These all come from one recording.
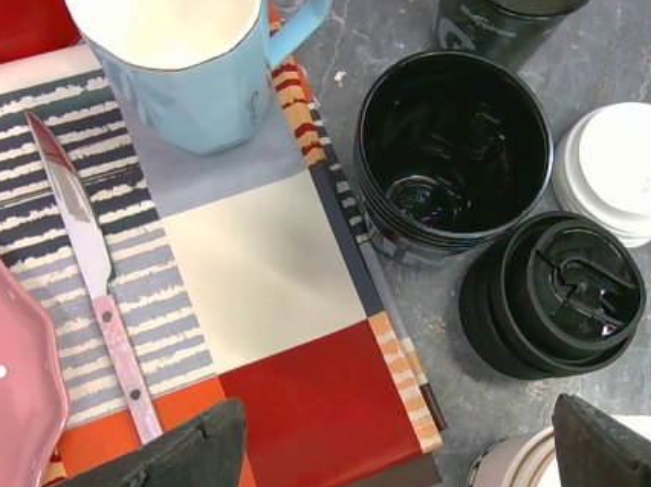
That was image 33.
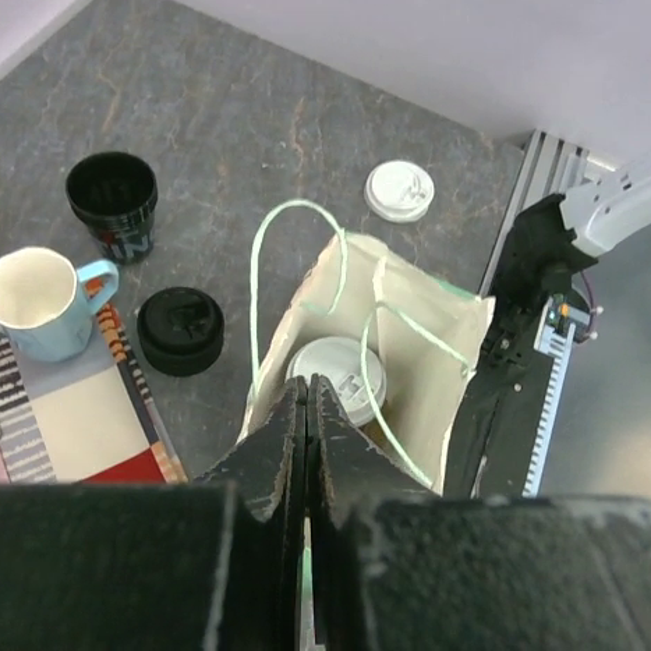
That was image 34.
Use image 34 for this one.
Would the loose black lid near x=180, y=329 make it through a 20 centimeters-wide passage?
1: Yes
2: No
1
